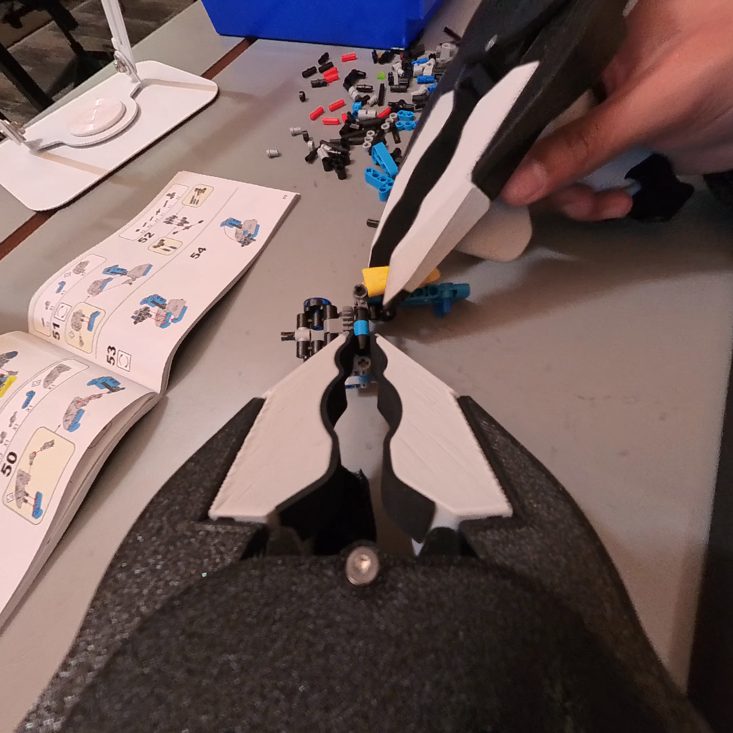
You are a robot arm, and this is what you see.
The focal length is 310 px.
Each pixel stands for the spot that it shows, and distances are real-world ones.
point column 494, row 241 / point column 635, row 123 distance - 6.1 cm
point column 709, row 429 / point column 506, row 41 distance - 19.2 cm
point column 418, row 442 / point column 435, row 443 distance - 0.4 cm
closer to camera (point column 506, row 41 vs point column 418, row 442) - Point column 418, row 442
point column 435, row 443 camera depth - 8.0 cm
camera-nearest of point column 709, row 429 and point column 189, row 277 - Point column 709, row 429
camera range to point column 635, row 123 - 11.8 cm
